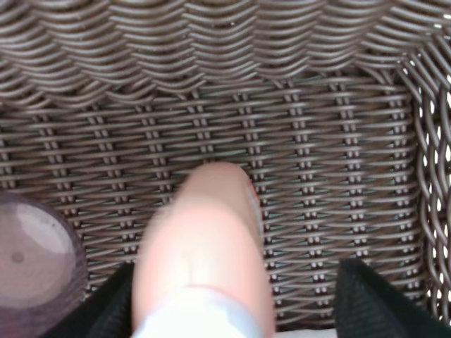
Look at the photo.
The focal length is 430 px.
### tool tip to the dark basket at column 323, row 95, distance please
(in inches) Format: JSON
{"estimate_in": 3.7}

